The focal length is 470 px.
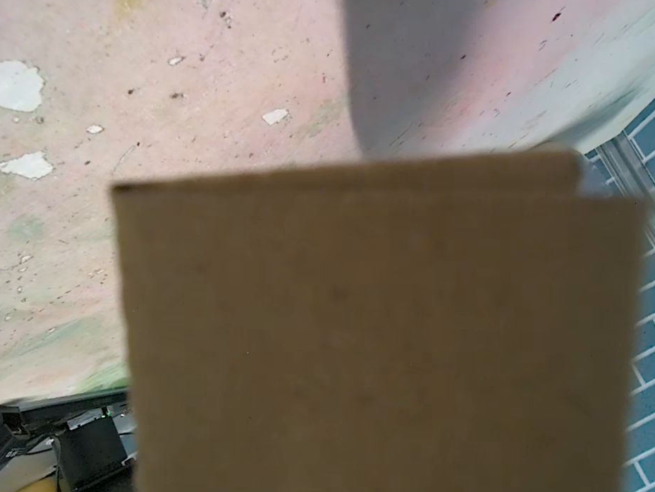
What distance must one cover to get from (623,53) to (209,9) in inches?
14.29

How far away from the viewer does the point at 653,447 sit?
0.683 meters

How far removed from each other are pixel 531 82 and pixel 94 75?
287mm

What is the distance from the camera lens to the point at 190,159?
21.0 cm

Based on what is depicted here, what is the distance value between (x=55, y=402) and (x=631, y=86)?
63.5 cm

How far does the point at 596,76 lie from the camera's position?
40.1 cm

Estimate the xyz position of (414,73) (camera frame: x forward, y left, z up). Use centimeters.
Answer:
(24.1, -4.4, 7.8)

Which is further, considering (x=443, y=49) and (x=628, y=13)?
(x=628, y=13)

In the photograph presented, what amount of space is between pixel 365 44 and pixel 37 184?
0.134 meters

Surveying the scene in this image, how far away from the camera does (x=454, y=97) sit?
29.4cm

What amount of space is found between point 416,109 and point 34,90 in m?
0.194

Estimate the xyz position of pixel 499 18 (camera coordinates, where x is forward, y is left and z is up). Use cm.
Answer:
(23.8, -8.4, 10.1)

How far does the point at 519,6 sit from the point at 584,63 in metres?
0.157

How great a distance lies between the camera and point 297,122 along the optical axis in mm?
227

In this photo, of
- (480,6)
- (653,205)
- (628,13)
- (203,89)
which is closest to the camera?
(203,89)

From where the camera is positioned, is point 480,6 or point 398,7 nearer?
point 398,7

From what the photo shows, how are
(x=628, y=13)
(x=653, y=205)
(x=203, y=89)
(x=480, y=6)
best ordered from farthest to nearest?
(x=653, y=205) > (x=628, y=13) > (x=480, y=6) > (x=203, y=89)

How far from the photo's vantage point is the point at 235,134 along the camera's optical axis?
21.1 centimetres

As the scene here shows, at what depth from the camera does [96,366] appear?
40.9 cm

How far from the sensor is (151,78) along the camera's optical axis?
0.160 metres

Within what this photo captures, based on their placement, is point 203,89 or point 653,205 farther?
point 653,205

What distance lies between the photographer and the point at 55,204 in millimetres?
193

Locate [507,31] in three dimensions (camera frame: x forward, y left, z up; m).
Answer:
(0.253, -0.094, 0.102)
